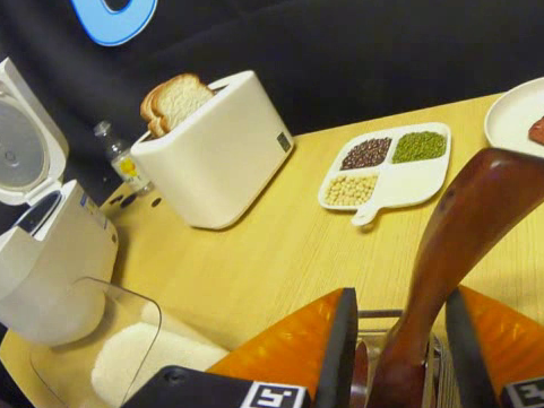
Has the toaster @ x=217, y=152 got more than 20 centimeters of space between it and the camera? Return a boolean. True
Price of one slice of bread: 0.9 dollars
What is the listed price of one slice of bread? 0.9 dollars
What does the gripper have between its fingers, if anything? a dark reddish-brown wooden utensil
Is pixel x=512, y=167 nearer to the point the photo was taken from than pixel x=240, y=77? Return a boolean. True
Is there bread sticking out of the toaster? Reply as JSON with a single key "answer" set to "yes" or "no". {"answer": "yes"}
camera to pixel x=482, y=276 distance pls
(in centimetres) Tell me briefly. It's roughly 24.8 centimeters from the lens.
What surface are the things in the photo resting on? a light wood-grain table
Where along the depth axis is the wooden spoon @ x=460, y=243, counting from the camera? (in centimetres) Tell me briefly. That's 10.6 centimeters.
